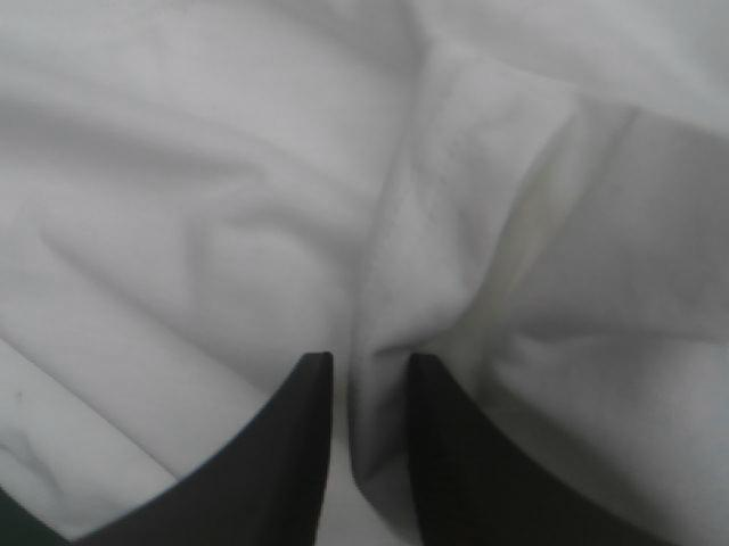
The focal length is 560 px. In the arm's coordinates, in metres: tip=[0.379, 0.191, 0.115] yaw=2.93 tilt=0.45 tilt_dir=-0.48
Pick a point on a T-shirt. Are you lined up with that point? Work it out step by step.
T-shirt: at (229, 171)
Spot straight below the gripper: (401, 358)
Error right in the image: about -0.048 m
Error up in the image: about 0.044 m
Image right, in the arm's axes = (cos(yaw), sin(yaw)) = (cos(2.93), sin(2.93)) = (-0.978, 0.210)
Image up, in the arm's axes = (-sin(yaw), cos(yaw)) = (-0.210, -0.978)
Move = error right * image right + error up * image up = -0.048 * (-0.978, 0.210) + 0.044 * (-0.210, -0.978) = (0.038, -0.053) m
Target = tip + move = (0.379, 0.191) + (0.038, -0.053) = (0.417, 0.138) m
Distance to move = sqrt(0.038^2 + (-0.053)^2) = 0.065 m
Lined up (within 0.02 m)? 0.065 >= 0.02, so no
